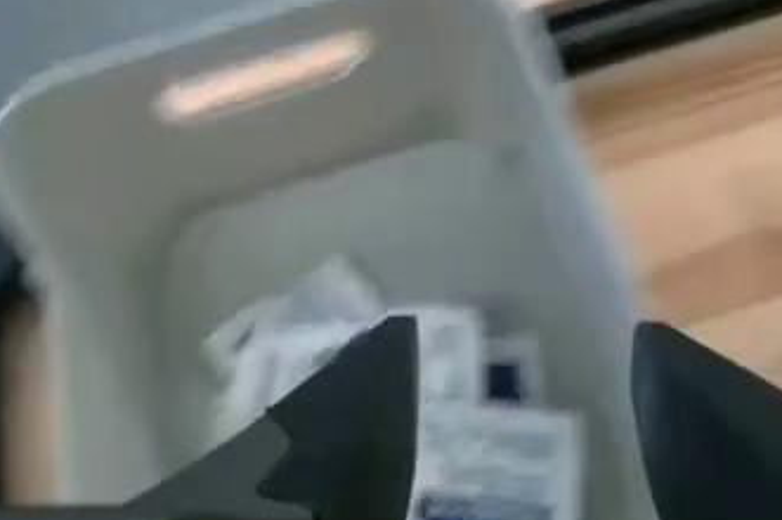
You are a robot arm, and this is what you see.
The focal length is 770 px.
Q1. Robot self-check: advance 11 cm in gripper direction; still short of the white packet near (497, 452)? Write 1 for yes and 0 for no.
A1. 0

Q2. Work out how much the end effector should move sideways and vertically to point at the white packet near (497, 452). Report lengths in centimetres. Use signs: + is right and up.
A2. 0, -8

